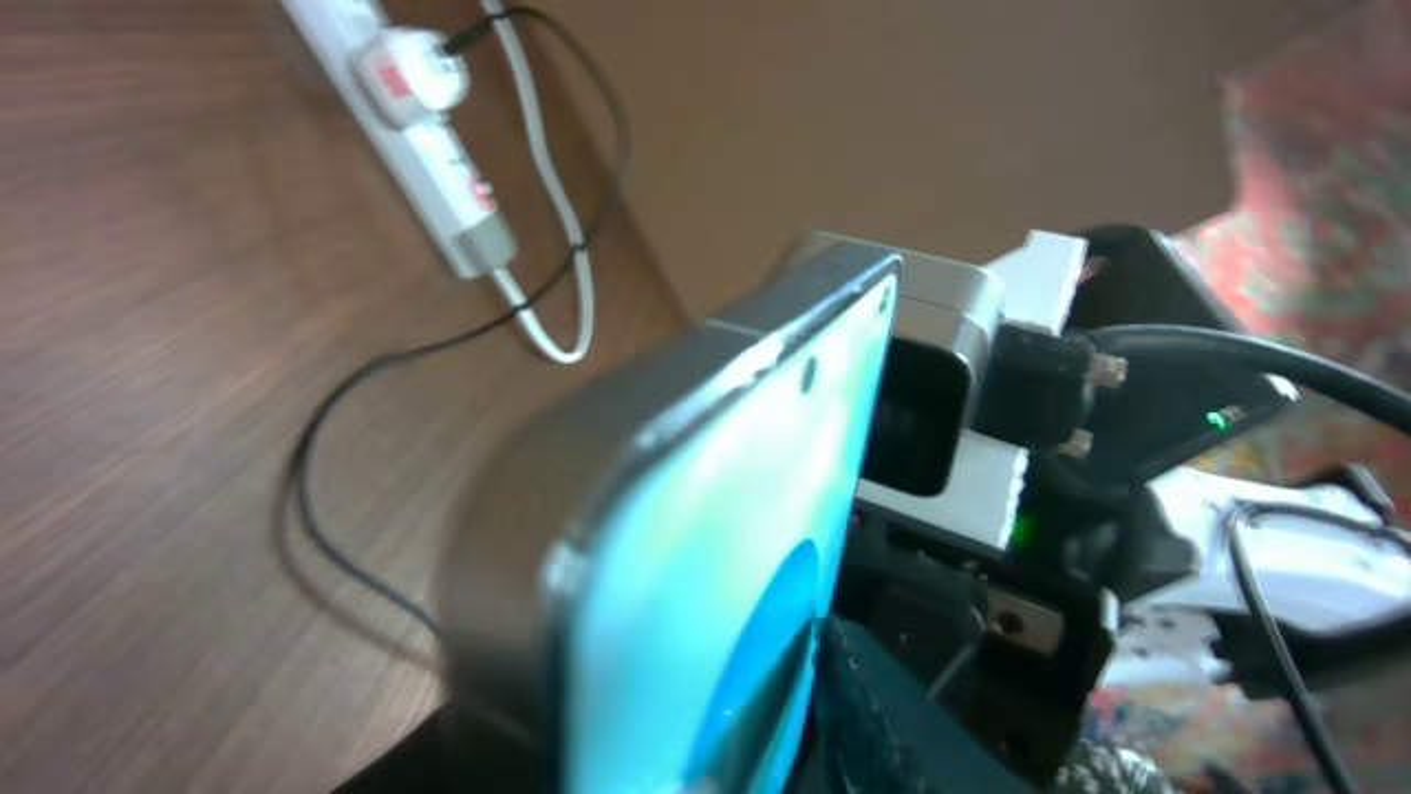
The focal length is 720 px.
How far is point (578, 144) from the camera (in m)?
0.77
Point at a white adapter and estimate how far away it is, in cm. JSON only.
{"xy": [400, 80], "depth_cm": 40.6}
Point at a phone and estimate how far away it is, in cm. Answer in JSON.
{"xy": [649, 532], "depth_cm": 5.1}
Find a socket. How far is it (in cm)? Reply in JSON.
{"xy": [448, 190], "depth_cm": 45.2}
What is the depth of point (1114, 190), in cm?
83.4
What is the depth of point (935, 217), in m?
0.85
